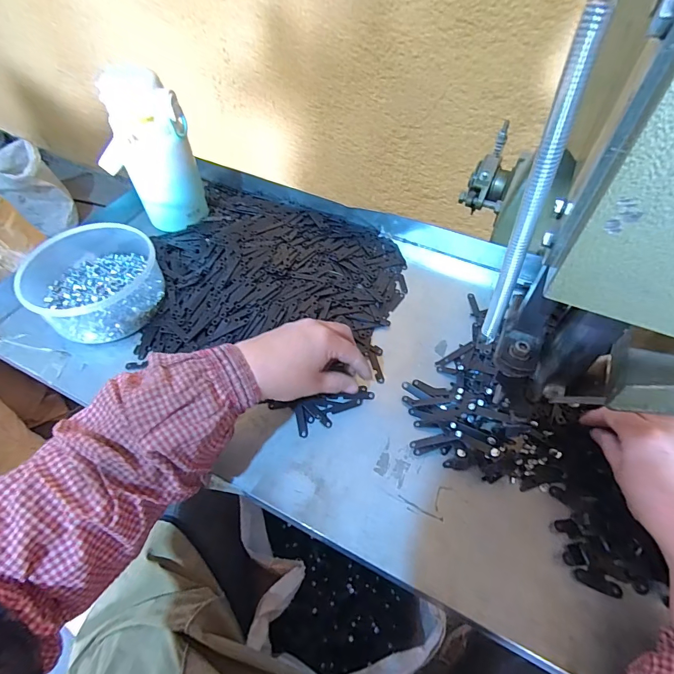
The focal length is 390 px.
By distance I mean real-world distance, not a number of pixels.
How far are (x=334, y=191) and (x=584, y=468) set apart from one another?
1324mm

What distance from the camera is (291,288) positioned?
48.5 centimetres

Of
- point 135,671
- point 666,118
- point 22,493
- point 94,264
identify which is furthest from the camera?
point 94,264

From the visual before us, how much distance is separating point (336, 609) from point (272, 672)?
0.712 ft

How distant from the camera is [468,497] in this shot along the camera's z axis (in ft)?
1.170

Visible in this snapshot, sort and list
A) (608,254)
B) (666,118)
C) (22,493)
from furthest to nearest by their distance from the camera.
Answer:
1. (22,493)
2. (608,254)
3. (666,118)

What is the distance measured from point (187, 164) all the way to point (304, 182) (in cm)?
104.7

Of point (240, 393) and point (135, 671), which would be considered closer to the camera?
point (240, 393)

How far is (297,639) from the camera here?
1.856 ft

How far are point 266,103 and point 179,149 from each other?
39.89 inches

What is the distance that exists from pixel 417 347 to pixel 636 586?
28.0 cm

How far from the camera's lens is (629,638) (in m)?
0.291

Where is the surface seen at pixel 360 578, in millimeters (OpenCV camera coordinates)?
(39, 395, 635)

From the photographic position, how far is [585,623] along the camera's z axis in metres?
0.296

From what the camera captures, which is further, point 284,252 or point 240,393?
point 284,252

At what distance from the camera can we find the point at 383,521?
345mm

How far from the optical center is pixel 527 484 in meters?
0.361

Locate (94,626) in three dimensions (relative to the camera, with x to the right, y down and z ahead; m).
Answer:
(-0.280, 0.334, 0.447)

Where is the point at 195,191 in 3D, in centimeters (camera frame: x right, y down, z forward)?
(-20.5, -21.0, 56.0)

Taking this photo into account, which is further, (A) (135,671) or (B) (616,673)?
(A) (135,671)

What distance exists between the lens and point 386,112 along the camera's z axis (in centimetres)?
117.4

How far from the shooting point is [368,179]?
4.508 feet

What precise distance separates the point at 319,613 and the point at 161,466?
0.464 meters
